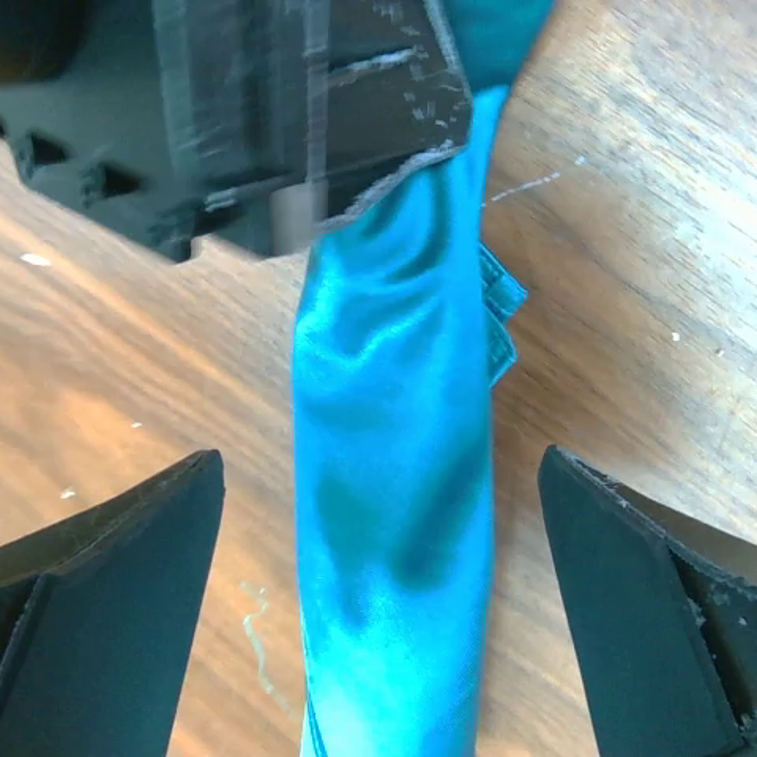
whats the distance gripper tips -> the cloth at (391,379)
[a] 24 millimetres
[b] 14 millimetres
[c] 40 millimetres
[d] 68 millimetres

a

